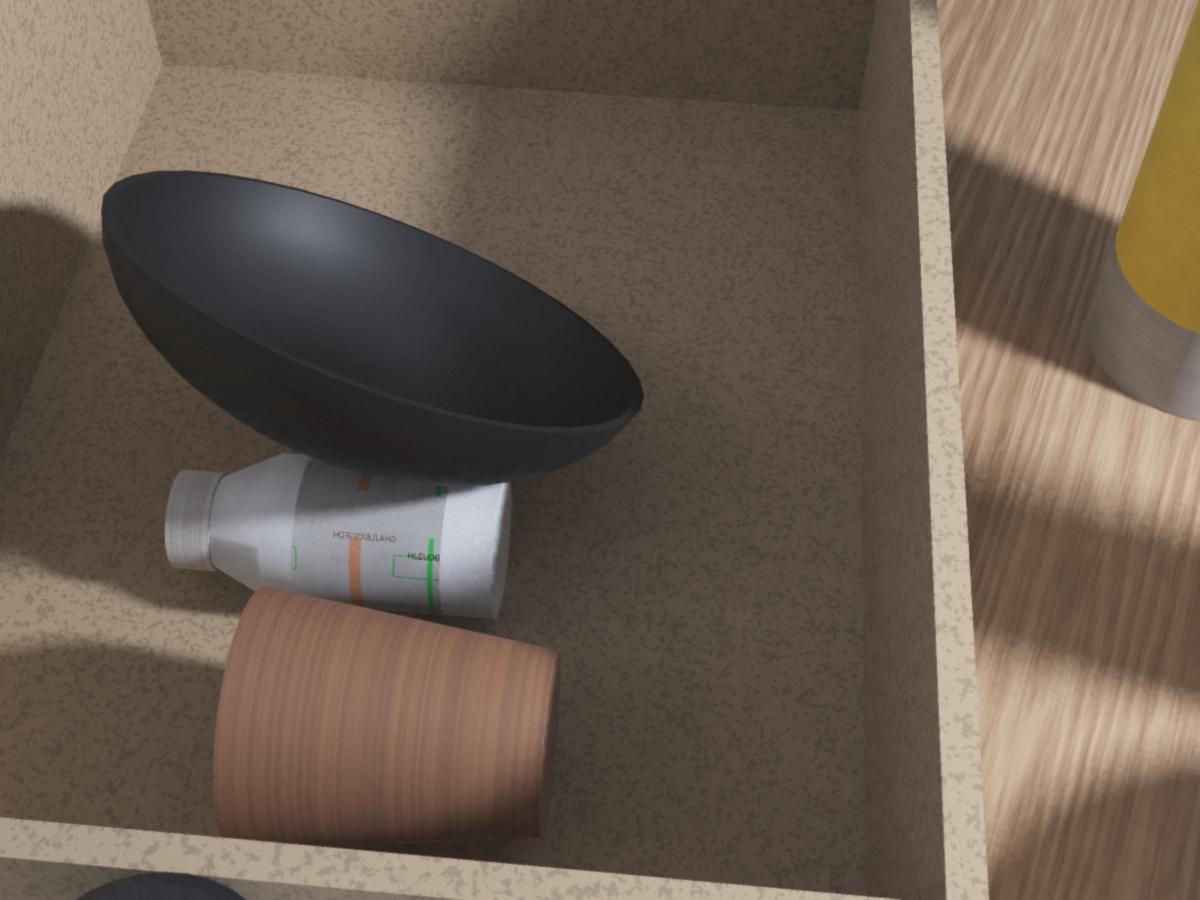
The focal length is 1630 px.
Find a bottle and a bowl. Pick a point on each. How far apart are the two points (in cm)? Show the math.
Bottle: pixel (345, 536), depth ≈ 47.1 cm
Bowl: pixel (362, 330), depth ≈ 53.8 cm
Offset in the image plane ≈ 6.5 cm
Depth offset = 53.8 − 47.1 = 6.7 cm
Total distance = √(offset in the image plane² + depth offset²) = √(6.5² + 6.7²) = 9.3 cm
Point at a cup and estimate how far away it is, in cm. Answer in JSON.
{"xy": [380, 728], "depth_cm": 40.8}
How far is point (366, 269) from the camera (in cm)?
54.8
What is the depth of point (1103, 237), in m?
0.612
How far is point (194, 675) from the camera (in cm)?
48.8
